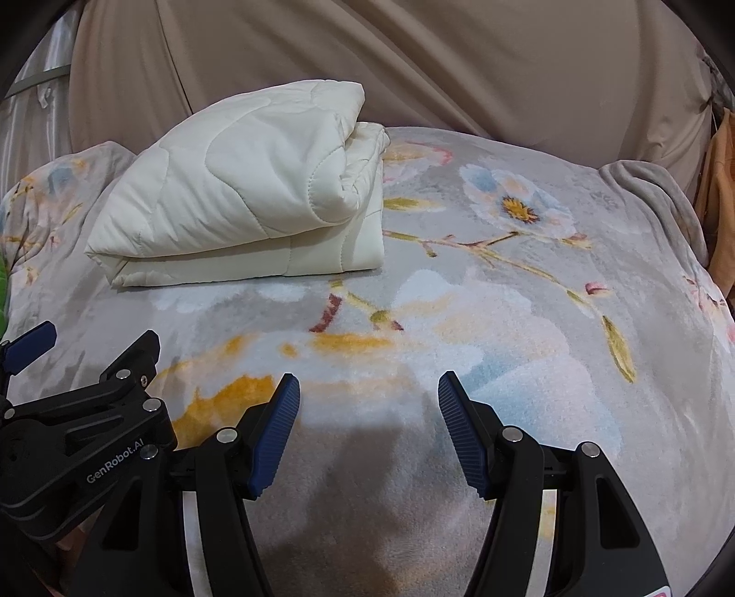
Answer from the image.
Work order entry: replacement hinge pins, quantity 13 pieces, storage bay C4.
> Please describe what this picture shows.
The picture shows black robotic grippers with blue pads in front of a soft surface covered in floral fabric, on which a folded quilted item lies before a draped brown cloth.
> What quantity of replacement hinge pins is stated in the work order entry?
The work order entry states a quantity of 13 pieces.
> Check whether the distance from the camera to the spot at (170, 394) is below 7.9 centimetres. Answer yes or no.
No.
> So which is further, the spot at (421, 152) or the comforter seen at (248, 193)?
The spot at (421, 152).
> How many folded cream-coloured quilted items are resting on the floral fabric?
One.
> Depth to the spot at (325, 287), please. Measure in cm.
~20.4 centimetres.
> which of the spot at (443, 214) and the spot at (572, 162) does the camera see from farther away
The spot at (572, 162).
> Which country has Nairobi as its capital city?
Kenya.
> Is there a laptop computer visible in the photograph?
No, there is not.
